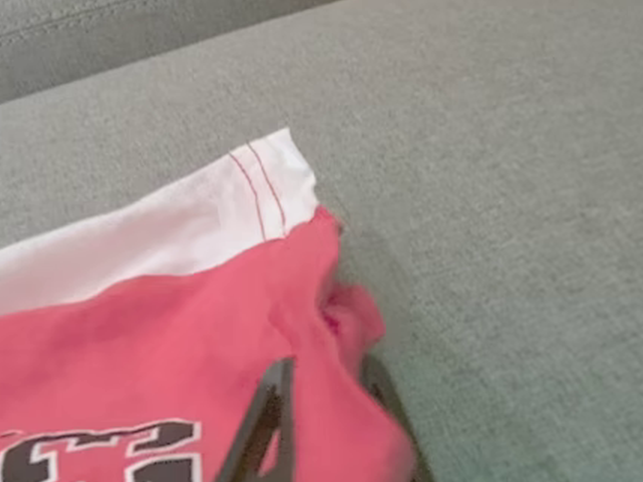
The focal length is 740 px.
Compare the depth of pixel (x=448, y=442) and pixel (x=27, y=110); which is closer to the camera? pixel (x=448, y=442)
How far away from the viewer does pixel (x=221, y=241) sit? 17.2 cm
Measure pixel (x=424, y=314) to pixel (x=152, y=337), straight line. 6.9 cm
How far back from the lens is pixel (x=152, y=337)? 14.7 cm
